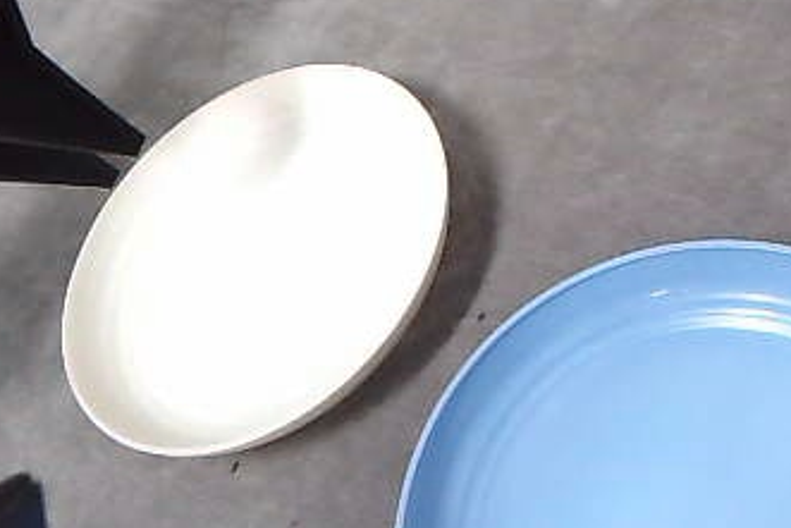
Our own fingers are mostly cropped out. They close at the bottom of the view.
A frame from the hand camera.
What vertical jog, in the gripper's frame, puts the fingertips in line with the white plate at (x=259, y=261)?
down: 114 mm
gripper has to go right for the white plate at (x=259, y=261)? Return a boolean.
false
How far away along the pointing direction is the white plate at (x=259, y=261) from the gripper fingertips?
357 mm
